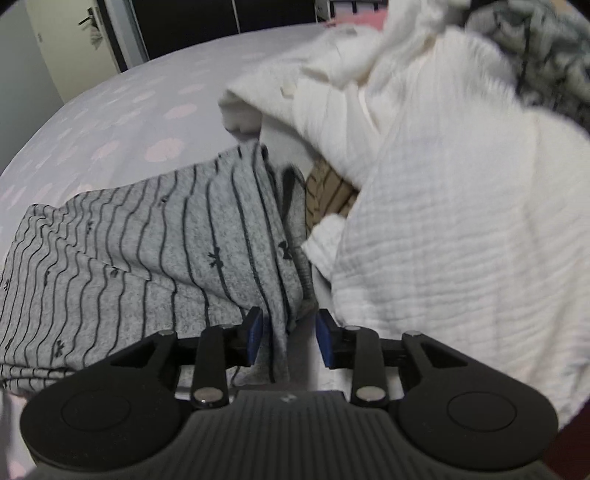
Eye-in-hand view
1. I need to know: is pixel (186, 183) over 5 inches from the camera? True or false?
true
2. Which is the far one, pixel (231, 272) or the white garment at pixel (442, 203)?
pixel (231, 272)
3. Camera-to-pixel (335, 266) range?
approx. 5.9 inches
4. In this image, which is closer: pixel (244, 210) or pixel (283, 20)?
pixel (244, 210)
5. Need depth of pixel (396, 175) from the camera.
approx. 4.8 inches
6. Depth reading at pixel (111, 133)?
approx. 18.7 inches
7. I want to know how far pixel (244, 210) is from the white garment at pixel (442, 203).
approx. 5.8 inches
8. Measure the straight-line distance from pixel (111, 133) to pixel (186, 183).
approx. 16.0 inches
